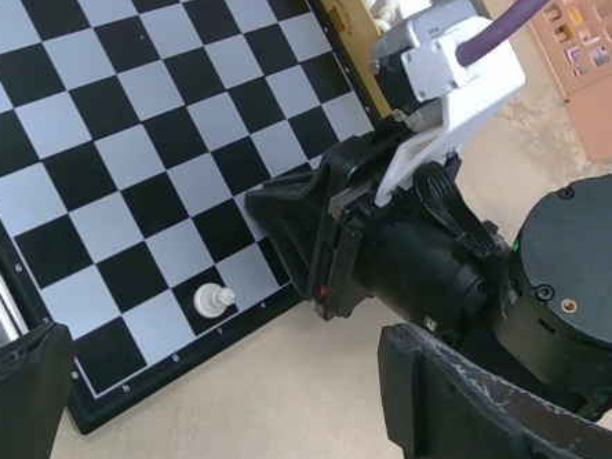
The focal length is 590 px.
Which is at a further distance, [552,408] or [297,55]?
[297,55]

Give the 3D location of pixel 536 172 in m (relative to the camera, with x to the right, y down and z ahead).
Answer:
(0.202, -0.050, 0.537)

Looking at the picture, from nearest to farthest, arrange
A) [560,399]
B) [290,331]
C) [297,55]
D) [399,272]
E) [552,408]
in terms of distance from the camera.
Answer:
[552,408], [560,399], [399,272], [290,331], [297,55]

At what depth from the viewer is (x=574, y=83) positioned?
0.564 m

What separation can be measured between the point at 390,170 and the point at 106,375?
0.185 meters

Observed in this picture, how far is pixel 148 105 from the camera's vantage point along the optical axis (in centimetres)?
35.1

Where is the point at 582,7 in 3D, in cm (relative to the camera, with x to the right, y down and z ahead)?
(23.9, -19.3, 53.3)

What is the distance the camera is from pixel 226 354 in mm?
361

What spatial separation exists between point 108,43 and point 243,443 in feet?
0.833

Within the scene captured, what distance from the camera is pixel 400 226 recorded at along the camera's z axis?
0.270 m

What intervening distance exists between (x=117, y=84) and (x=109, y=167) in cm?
5.2

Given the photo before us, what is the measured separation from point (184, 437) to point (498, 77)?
25.3 centimetres

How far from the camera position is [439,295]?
0.257m

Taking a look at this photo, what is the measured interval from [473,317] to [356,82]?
0.776 ft

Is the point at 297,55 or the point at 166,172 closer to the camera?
the point at 166,172

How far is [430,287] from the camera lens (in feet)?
0.851

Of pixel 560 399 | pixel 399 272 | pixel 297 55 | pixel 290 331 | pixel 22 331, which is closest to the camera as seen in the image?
pixel 560 399

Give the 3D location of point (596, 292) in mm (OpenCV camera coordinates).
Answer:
(83, 18, 176)

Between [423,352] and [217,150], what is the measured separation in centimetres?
26.8

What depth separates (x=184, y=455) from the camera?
33.6 cm

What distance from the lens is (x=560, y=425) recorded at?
8.7 centimetres

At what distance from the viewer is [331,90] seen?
0.423 meters

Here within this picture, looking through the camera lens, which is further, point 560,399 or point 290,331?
point 290,331
